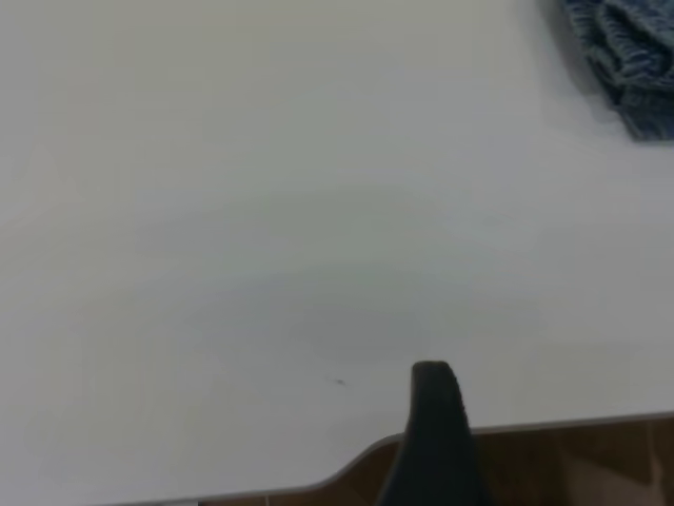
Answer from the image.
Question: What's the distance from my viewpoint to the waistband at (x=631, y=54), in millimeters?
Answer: approximately 416mm

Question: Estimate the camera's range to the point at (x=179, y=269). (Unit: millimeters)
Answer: approximately 421mm

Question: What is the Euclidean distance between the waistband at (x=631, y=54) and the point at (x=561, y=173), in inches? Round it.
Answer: approximately 3in

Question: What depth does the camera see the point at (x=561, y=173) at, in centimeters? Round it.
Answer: approximately 46cm

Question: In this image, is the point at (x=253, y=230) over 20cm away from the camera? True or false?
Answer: true

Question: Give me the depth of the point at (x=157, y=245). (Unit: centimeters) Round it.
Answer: approximately 43cm

